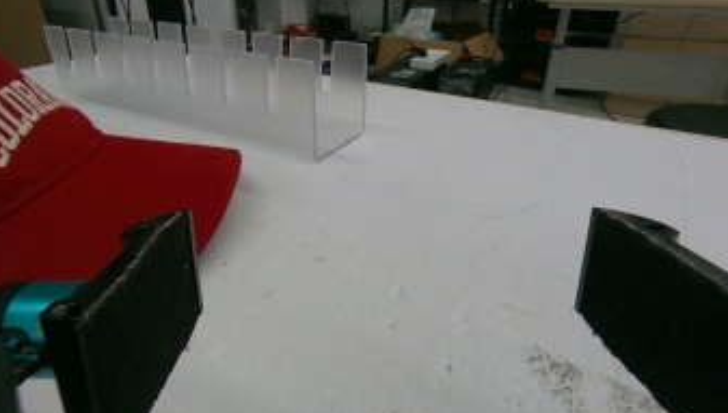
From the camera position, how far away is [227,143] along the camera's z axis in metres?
0.341

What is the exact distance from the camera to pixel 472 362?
0.551ft

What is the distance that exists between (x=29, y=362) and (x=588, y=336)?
180mm

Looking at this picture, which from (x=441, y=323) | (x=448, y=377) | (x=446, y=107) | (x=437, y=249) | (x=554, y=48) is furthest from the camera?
(x=554, y=48)

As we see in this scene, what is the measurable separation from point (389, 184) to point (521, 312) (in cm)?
12.1

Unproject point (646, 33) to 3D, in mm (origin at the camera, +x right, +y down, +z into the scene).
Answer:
(1240, -759, 2132)

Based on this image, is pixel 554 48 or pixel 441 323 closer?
pixel 441 323

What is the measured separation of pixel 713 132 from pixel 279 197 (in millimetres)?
1063

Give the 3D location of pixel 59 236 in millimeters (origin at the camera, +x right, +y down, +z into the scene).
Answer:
(-150, 15, 223)

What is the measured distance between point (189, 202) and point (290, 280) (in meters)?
0.083

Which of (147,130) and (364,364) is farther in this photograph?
(147,130)

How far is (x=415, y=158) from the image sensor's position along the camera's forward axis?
0.322 metres

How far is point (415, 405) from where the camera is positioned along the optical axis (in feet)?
0.497

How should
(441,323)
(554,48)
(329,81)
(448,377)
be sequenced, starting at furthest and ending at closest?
(554,48) > (329,81) > (441,323) > (448,377)

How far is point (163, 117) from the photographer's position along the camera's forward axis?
37.6 centimetres

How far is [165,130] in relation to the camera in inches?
14.34

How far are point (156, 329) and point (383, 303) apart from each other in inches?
5.03

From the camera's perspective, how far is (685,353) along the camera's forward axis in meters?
0.072

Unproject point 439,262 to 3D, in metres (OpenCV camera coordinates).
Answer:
(0.035, 0.026, 0.220)

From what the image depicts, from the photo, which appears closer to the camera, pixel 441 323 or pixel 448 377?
pixel 448 377

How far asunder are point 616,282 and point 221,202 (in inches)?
7.93

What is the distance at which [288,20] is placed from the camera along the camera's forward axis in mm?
3097

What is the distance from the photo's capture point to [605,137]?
14.12 inches
